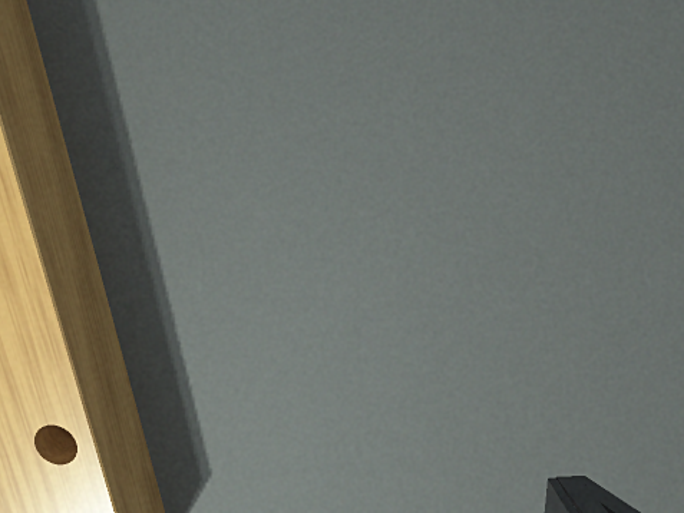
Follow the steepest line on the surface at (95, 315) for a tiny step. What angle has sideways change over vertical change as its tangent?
approximately 0°

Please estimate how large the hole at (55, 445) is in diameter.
approximately 0.012 metres

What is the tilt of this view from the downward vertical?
approximately 19°

